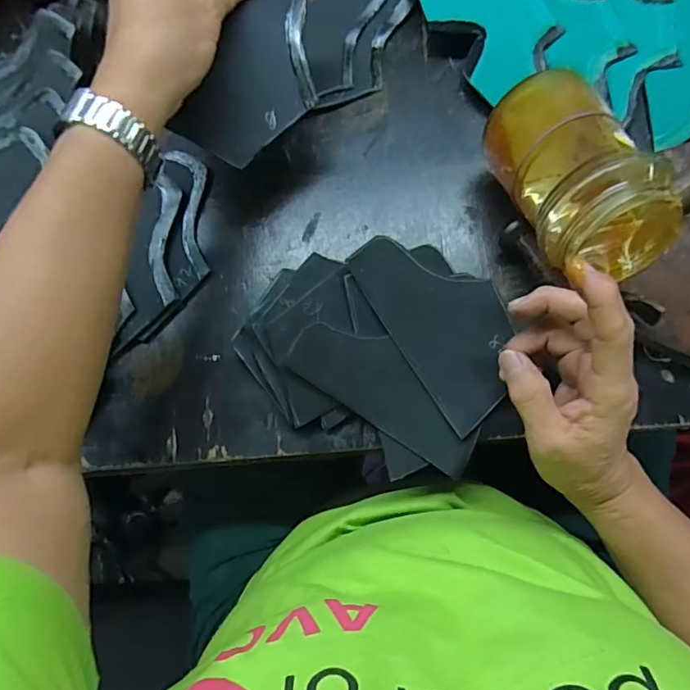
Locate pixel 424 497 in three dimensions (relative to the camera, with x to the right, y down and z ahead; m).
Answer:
(0.061, 0.116, 0.385)

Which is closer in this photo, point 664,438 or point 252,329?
point 252,329

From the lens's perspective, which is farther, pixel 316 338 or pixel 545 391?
pixel 316 338

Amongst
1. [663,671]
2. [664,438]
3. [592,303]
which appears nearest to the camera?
[663,671]

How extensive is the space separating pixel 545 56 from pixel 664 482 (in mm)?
381

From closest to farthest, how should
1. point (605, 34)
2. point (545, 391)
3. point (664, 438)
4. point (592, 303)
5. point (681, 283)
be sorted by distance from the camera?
point (592, 303) < point (545, 391) < point (681, 283) < point (605, 34) < point (664, 438)

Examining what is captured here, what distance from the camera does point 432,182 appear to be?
411 millimetres

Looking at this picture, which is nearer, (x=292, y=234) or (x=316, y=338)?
(x=316, y=338)

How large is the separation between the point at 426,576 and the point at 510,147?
0.268 metres

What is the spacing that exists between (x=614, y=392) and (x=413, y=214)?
0.202m

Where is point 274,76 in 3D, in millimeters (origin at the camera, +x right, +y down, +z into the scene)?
(-46, -176, 363)

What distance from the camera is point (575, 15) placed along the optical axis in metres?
0.418

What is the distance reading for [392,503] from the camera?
0.386m

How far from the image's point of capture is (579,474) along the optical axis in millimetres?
299

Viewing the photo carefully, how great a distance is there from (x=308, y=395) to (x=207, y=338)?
0.093 metres

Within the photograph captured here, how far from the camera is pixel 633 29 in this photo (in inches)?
16.23

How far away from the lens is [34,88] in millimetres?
420

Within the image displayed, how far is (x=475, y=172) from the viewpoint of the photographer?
408mm

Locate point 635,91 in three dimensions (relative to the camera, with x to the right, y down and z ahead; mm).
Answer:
(222, -192, 407)

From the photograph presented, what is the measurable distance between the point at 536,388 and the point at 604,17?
31.4cm

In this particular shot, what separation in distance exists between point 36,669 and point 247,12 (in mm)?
377

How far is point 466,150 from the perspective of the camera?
414mm

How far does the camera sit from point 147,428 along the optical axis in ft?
1.248
